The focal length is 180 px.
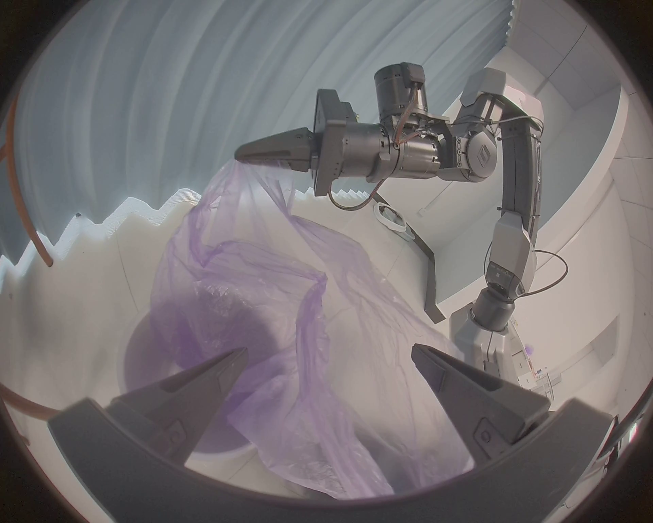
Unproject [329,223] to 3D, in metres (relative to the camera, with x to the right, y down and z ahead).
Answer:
(0.018, -0.242, 1.077)

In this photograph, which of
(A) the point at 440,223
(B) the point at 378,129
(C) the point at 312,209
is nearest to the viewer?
(B) the point at 378,129

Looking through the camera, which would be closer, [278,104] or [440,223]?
[278,104]

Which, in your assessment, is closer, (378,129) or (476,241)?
(378,129)

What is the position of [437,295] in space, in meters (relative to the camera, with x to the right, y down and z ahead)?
(0.796, 0.236, 1.131)

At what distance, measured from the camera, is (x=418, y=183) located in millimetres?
1677

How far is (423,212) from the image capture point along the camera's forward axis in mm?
1771

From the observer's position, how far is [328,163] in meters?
0.152

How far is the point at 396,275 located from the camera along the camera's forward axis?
1.155 m

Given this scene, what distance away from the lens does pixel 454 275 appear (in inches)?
44.55

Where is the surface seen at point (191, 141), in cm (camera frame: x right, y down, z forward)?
(-46.2, -41.6, 43.5)

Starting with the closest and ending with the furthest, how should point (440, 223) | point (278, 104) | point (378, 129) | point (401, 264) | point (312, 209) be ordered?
point (378, 129) → point (278, 104) → point (312, 209) → point (401, 264) → point (440, 223)

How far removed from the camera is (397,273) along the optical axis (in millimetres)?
1180

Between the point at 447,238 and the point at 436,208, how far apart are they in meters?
0.355

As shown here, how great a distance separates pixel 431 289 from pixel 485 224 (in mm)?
836

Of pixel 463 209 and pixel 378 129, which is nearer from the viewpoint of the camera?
pixel 378 129

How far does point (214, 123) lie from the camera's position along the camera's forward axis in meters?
0.417

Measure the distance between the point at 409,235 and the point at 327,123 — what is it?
1863mm

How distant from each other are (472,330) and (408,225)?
5.963 feet

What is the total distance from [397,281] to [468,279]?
1.569 feet

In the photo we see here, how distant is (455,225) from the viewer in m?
1.630

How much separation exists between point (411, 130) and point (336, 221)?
3.332 ft

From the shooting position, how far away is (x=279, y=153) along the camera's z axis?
14.6cm
